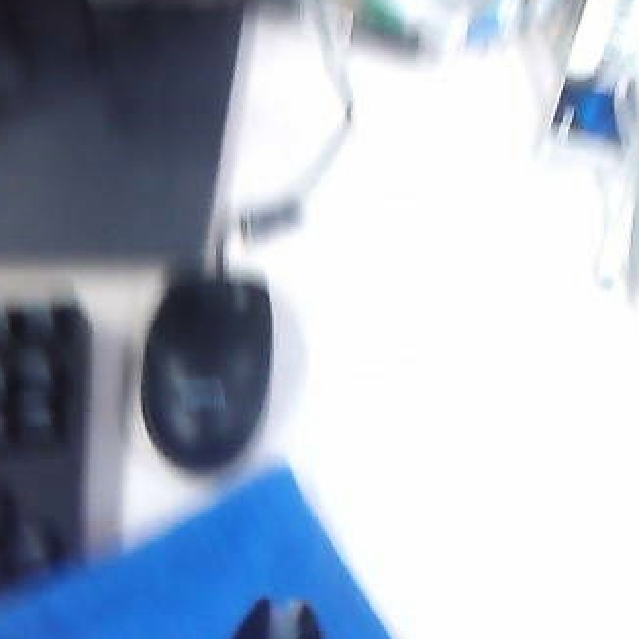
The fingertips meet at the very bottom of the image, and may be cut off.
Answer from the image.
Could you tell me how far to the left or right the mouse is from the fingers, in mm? It's 67 mm to the left.
